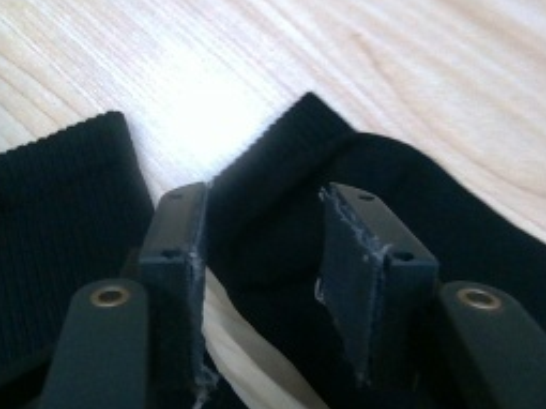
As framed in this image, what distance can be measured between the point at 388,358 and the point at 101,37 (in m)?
0.160

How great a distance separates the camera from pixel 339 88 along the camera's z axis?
0.180 m

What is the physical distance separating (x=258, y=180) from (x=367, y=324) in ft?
0.268

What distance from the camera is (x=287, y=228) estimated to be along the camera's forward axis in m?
0.150

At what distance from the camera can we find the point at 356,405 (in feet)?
0.428

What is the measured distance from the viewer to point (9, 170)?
0.481 ft

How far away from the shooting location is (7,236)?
0.462 ft

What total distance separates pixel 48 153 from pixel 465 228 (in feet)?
0.461

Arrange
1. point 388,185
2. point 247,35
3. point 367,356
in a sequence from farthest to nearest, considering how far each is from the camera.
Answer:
point 247,35, point 388,185, point 367,356

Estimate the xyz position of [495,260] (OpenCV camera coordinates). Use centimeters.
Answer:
(6.9, 1.7, 15.4)

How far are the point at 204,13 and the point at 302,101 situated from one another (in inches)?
2.30

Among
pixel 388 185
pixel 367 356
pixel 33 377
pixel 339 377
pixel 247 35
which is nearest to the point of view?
pixel 33 377

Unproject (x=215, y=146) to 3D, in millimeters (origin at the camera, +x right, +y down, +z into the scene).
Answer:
(-21, -21, 166)

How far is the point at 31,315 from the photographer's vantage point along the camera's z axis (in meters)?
0.134

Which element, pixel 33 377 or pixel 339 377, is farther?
pixel 339 377

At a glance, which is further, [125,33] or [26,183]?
[125,33]

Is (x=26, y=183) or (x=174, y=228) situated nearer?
(x=174, y=228)

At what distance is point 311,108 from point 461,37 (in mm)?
74

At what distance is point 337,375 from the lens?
5.49 inches

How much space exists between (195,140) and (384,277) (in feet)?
0.352

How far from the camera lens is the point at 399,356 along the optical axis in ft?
0.259

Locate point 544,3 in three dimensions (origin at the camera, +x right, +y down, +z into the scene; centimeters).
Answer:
(11.2, -8.4, 20.5)

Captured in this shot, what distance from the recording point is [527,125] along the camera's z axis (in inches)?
7.20
